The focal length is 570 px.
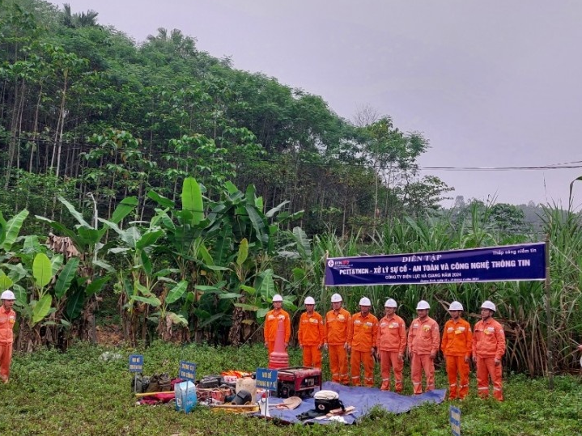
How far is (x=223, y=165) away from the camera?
23.7 meters

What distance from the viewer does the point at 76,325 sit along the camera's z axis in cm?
1303

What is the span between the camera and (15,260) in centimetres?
1346

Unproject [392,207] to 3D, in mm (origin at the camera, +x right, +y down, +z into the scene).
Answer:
(4858, -503, 27712)

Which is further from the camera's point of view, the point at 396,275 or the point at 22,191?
the point at 22,191

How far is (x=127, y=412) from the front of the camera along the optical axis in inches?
294

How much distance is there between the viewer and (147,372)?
10451 millimetres

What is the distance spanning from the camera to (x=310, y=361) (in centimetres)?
1110

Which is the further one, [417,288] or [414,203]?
[414,203]

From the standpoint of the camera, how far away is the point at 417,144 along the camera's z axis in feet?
119

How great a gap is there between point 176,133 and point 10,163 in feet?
28.8

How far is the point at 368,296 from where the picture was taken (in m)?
12.3

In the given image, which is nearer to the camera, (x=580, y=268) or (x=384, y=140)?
(x=580, y=268)

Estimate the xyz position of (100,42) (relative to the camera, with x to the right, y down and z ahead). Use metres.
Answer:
(-10.31, -9.51, 30.17)

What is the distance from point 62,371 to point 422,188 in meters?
20.0

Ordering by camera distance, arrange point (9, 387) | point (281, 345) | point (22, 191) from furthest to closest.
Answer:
1. point (22, 191)
2. point (281, 345)
3. point (9, 387)

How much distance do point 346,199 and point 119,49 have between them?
16328 mm

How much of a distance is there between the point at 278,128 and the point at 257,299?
24119 millimetres

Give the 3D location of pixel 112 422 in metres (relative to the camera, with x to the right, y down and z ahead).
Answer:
(-2.24, 2.57, 6.97)

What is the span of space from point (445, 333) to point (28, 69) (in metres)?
19.7

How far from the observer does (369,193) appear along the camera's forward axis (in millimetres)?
31630

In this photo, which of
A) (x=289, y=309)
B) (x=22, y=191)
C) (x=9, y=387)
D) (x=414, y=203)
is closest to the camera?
(x=9, y=387)

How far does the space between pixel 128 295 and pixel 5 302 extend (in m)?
3.73
